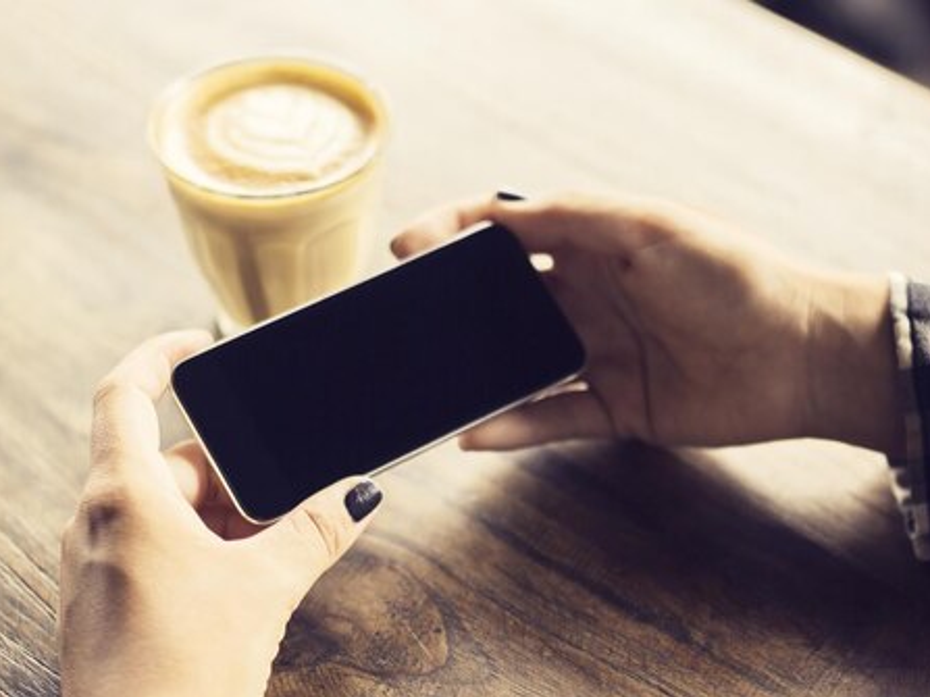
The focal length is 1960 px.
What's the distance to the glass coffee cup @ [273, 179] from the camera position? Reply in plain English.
The range from the camera to the glass coffee cup @ [273, 179] is 69.4cm.
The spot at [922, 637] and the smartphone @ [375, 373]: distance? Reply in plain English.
Going straight from the spot at [922, 637] to the smartphone @ [375, 373] covers 20.6cm.
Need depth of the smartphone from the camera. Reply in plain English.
In this image, the depth of the smartphone is roughly 67.4cm.
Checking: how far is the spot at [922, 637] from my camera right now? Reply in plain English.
The depth of the spot at [922, 637] is 65.7cm.
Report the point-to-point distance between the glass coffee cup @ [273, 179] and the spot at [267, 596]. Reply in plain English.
Measured in 3D, the distance from the glass coffee cup @ [273, 179] to the spot at [267, 596] is 16.3cm.
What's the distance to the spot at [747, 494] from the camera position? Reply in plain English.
Relative to the camera, the spot at [747, 494] sits at a depth of 70.0cm.
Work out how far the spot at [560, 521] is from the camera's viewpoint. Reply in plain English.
From the lens, the spot at [560, 521] is about 68.8cm away.
